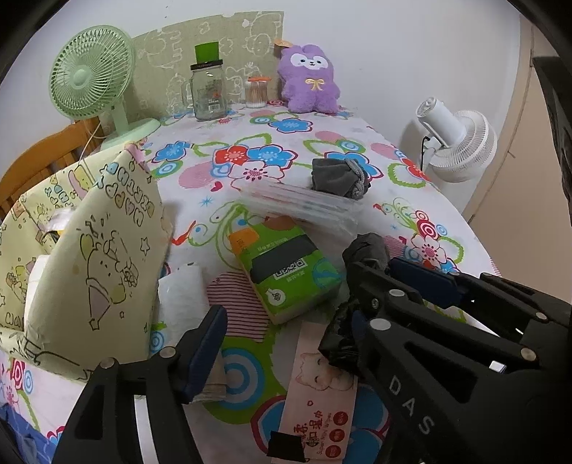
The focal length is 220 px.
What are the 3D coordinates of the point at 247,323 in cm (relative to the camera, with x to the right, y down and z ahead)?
(-2.6, 6.1, 13.9)

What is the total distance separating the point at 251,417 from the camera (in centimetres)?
9.5

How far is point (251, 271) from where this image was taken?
0.141 m

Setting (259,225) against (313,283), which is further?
(259,225)

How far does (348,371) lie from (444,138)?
0.718 m

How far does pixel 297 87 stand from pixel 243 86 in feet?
0.599

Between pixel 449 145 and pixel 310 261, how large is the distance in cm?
69.0

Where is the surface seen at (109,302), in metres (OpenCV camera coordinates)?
(-0.092, 0.034, 0.085)

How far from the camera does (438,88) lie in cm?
54.7

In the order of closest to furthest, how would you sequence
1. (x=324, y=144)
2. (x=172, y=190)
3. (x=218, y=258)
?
(x=218, y=258) → (x=172, y=190) → (x=324, y=144)

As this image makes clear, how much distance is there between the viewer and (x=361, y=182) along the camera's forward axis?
0.205 metres

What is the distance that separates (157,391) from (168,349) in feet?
0.069

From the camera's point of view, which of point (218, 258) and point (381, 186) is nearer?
point (218, 258)

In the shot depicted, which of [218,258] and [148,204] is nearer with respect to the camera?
[148,204]

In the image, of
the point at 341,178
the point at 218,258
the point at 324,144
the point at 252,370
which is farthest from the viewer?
the point at 324,144

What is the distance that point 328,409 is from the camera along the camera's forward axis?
93 millimetres

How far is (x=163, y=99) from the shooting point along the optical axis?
0.481 m

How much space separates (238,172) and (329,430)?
10.72 inches

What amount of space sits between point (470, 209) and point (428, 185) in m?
1.070

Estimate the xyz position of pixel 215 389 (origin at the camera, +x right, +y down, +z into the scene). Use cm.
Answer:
(-4.0, 8.8, 9.8)

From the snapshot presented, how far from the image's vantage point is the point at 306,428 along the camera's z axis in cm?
8.5

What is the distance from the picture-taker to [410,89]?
560 mm

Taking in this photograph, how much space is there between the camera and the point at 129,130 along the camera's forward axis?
41.2 centimetres
